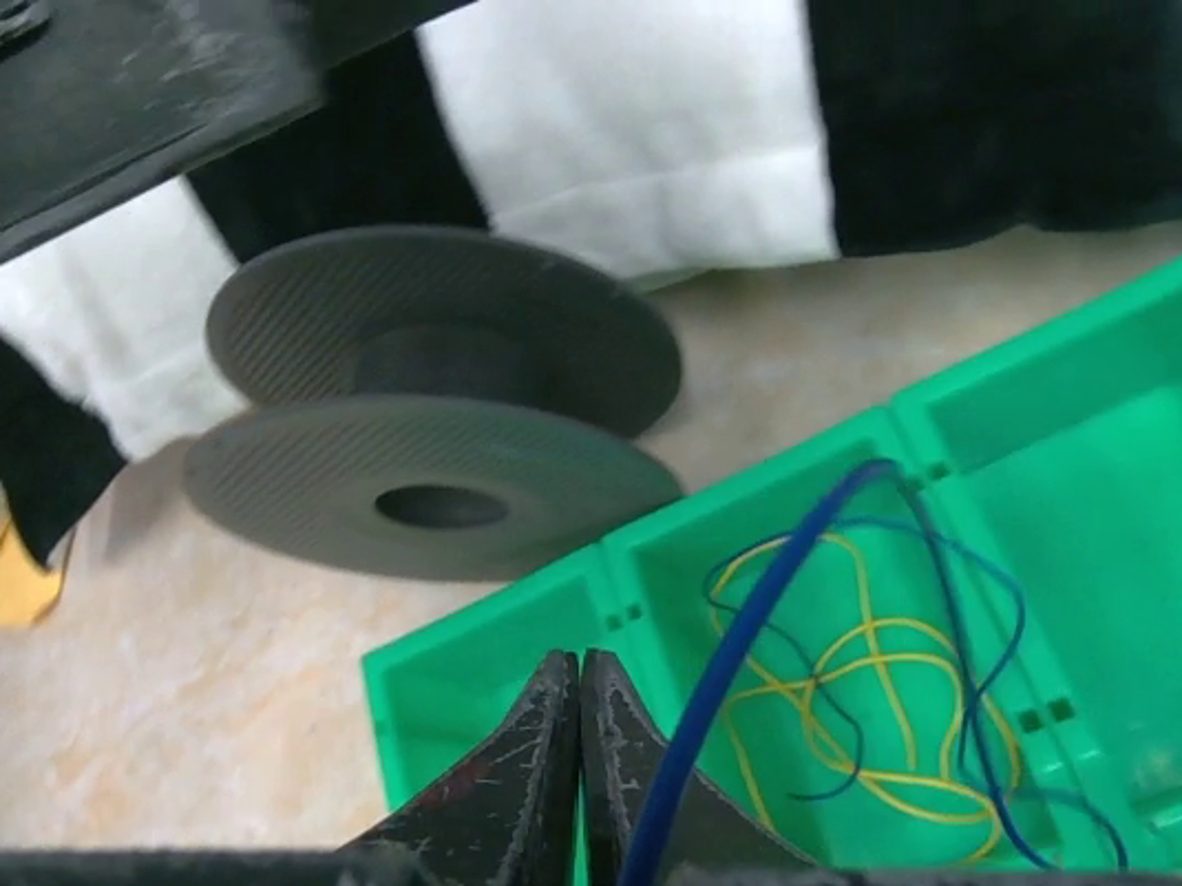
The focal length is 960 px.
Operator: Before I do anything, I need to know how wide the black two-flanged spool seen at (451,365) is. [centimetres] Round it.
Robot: I'd put it at 19 cm.
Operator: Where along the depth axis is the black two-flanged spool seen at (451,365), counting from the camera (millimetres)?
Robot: Close to 374 mm.
